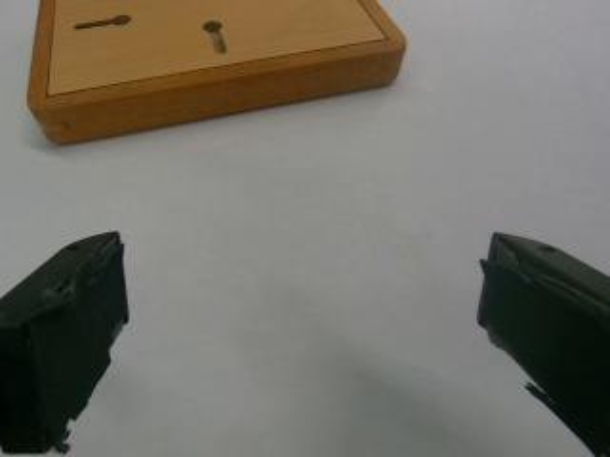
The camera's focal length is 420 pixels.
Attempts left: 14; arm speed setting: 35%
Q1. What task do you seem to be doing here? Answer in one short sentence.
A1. I seem to be approaching a wooden board with keyhole-shaped slots, with my gripper open and empty.

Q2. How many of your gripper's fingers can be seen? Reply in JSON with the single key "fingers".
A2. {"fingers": 2}

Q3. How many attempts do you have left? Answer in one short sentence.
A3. I have 14 attempts left.

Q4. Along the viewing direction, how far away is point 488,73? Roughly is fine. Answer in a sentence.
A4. The camera is 23cm from point 488,73.

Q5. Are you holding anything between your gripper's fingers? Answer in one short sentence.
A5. No, there is nothing between my fingers.

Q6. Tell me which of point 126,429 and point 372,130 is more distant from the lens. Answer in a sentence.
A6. The more distant is point 372,130.

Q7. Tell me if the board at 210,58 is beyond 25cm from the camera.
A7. Nope.

